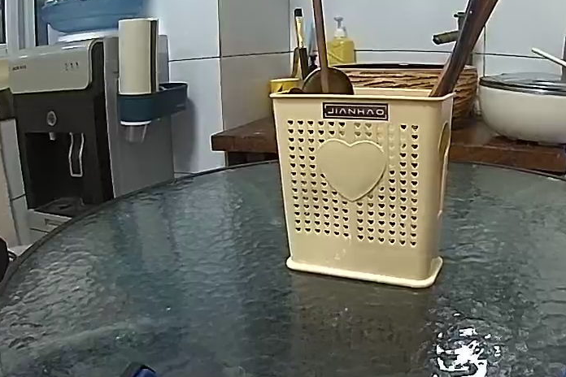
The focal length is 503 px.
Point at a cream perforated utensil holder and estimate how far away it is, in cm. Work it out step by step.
Location: (366, 200)
Opposite edges: (281, 179), (443, 190)
Apparent size = sqrt((443 - 281)^2 + (190 - 179)^2) = 162 px
Actual size: about 13.6 cm
Distance from the camera = focal length * actual size / apparent size = 503 * 13.6 / 162 = 42.2 cm
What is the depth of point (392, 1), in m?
1.361
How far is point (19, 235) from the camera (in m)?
1.111
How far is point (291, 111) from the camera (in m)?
0.395
